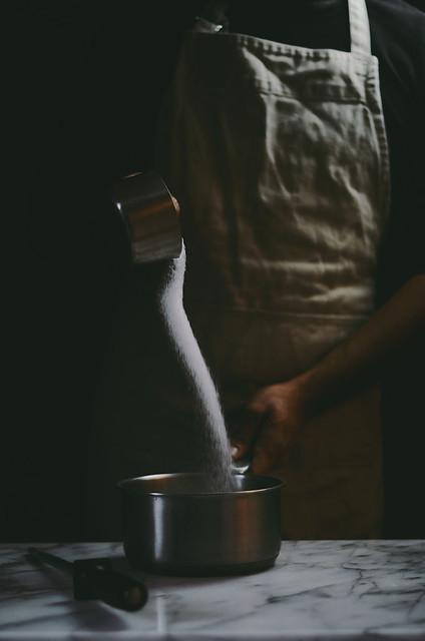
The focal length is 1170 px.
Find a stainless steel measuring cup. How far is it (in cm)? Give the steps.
Location: (148, 216)
Edge pixels: (131, 173), (164, 257)
Apparent size = sqrt((164 - 131)^2 + (257 - 173)^2) = 90 px
Physical size: about 9.3 cm
Depth = focal length * physical size / apparent size = 1170 * 9.3 / 90 = 120.9 cm
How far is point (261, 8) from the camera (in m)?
1.624
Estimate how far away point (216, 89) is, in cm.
155.7
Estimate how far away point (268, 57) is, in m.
1.564
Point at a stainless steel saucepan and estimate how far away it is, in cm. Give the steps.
Location: (200, 525)
Edge pixels: (124, 523), (279, 527)
Apparent size = sqrt((279 - 124)^2 + (527 - 523)^2) = 155 px
Physical size: about 14.0 cm
Depth = focal length * physical size / apparent size = 1170 * 14.0 / 155 = 105.7 cm
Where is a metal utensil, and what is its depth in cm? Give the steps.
Location: (97, 580)
Edge pixels: (28, 550), (145, 601)
Apparent size = sqrt((145 - 28)^2 + (601 - 550)^2) = 128 px
Physical size: about 10.6 cm
Depth = focal length * physical size / apparent size = 1170 * 10.6 / 128 = 96.9 cm
